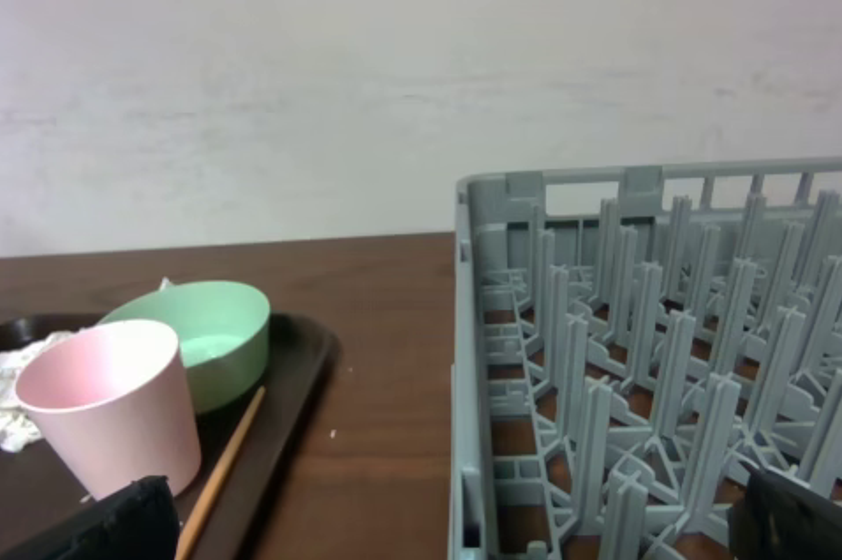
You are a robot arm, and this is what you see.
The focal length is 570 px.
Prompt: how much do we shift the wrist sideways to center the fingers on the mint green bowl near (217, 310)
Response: Left by 176 mm

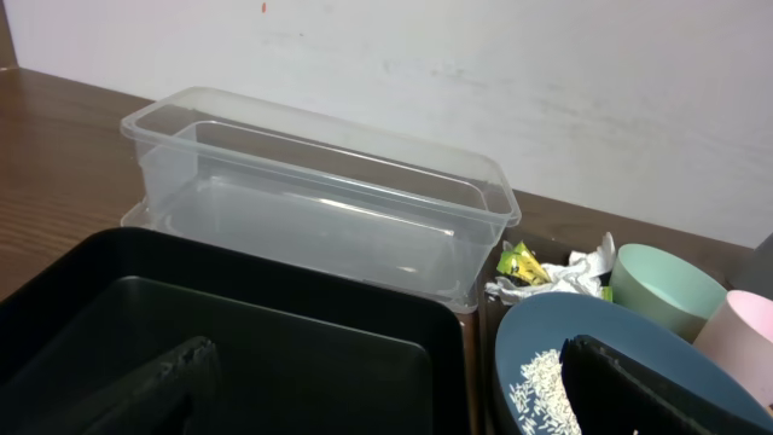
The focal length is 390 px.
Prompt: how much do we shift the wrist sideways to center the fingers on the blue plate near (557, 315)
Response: Right by 144 mm

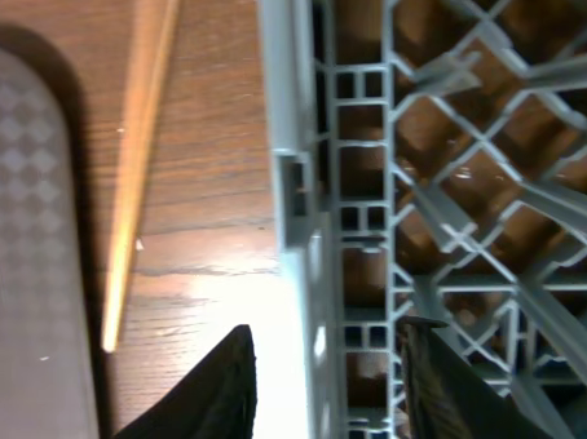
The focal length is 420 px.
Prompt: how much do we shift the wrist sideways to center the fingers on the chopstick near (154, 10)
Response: Left by 90 mm

